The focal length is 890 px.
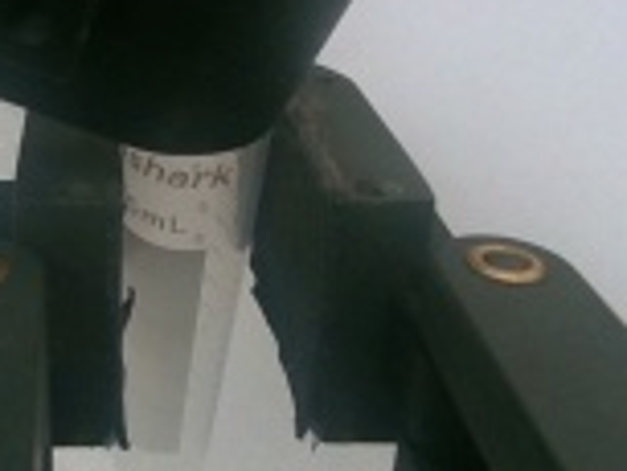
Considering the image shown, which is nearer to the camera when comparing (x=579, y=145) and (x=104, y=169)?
(x=104, y=169)

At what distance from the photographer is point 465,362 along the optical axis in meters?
0.07

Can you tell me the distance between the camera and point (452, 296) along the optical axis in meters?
0.07

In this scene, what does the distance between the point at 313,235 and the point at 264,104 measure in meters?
0.01

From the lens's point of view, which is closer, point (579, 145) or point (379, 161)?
point (379, 161)

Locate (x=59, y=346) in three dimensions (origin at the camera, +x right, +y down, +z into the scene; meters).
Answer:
(-0.022, 0.010, 0.076)

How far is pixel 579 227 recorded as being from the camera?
245 mm

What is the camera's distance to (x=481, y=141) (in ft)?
0.85

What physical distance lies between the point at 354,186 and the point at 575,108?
20.8cm

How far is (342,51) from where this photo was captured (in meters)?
0.28

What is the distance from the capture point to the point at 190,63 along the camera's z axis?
66 millimetres

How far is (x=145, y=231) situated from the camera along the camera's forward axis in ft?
0.29

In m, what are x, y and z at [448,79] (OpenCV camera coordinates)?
(0.038, -0.046, 0.273)

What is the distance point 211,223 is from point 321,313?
0.050 ft

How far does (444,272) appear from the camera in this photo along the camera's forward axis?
76 mm

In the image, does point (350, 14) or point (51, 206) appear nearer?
point (51, 206)

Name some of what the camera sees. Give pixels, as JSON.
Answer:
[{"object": "clear plastic tube", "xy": [186, 329]}]
